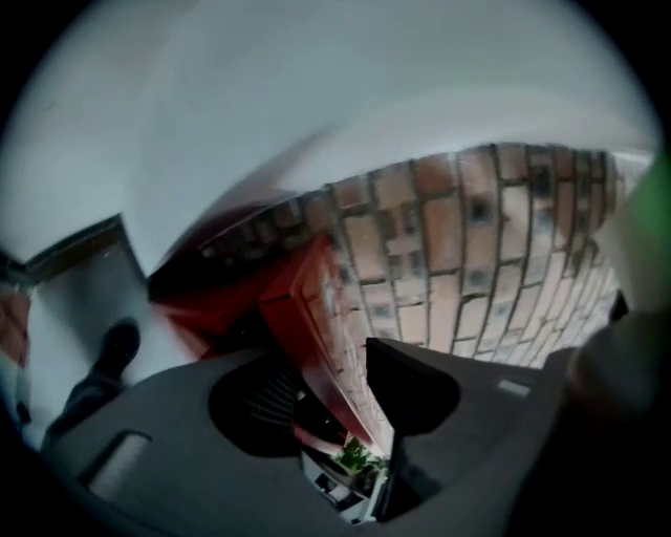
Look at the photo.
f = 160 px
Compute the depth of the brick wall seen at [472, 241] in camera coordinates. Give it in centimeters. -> Around 19.3 cm.
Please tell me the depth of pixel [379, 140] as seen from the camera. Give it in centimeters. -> It's about 10.5 cm away.
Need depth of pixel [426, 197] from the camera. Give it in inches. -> Close to 7.5 in.
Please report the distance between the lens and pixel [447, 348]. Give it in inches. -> Looks like 11.8 in.
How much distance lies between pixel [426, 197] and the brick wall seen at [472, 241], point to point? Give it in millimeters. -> Looks like 99 mm.
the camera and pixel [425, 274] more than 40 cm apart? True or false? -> False
